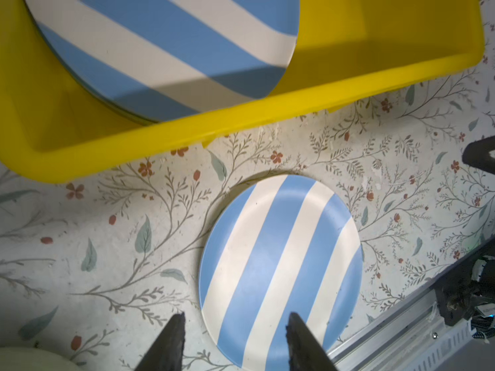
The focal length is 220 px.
**Sharing only one half of the picture, left or right, which half would mostly leave out the yellow plastic bin at (371, 47)?**
left

**Suppose the yellow plastic bin at (371, 47) moved straight down the image without any sideways drift. Would it end up in the left half of the frame?**
no

